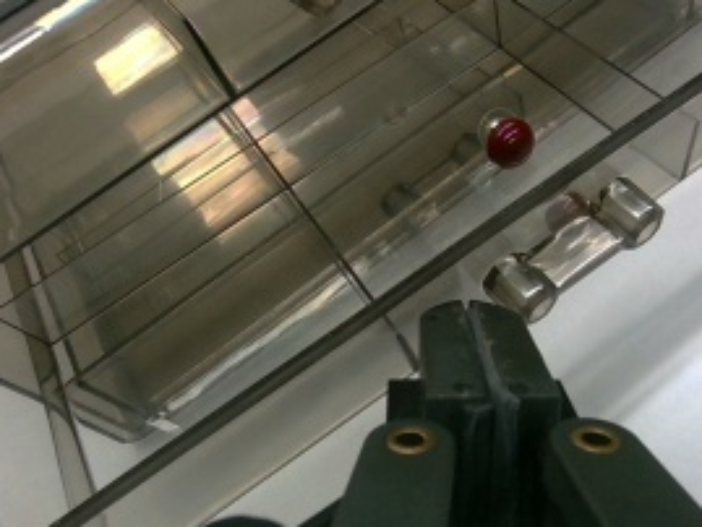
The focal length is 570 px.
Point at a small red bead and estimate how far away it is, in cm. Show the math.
Position in the image: (510, 142)
Endpoints: (486, 142), (533, 142)
Size in pixels = 533 − 486 = 47 px
True size ≈ 1.5 cm
Depth = focal length × true size ÷ size in pixels = 570 × 1.5 ÷ 47 = 18.2 cm
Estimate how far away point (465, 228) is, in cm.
17.5
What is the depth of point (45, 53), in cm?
9.5
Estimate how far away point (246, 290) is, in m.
0.19
